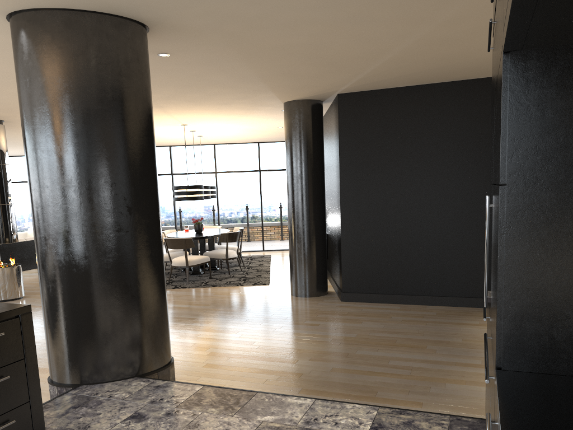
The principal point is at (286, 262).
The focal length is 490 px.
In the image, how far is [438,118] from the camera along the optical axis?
5968 mm

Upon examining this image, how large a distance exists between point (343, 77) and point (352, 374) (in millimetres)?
3266

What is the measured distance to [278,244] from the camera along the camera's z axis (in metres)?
12.7

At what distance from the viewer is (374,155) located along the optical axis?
248 inches

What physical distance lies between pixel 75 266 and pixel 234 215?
925 cm

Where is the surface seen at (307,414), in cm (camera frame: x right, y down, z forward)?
(12, 90, 292)

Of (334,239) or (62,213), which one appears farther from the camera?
(334,239)

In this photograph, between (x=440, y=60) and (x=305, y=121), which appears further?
(x=305, y=121)

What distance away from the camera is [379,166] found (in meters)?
6.31

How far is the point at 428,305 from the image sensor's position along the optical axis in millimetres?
6306

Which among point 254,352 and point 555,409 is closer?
point 555,409

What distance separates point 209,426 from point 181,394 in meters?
0.54

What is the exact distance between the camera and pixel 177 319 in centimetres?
610

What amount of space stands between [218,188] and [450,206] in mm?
7485

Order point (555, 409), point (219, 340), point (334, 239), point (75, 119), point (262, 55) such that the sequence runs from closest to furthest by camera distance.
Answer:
point (555, 409) < point (75, 119) < point (262, 55) < point (219, 340) < point (334, 239)

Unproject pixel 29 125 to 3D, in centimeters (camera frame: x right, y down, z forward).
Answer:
(-170, -91, 328)

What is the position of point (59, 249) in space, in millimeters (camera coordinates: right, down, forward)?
(-1553, -84, 3374)

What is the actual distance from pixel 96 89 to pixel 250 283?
5191mm

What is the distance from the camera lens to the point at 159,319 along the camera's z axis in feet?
12.3

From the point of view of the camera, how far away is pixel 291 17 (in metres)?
3.48

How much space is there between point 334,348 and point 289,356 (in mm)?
470

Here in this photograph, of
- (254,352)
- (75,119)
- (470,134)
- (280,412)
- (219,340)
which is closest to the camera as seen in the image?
(280,412)

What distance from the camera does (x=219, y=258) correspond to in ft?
30.1
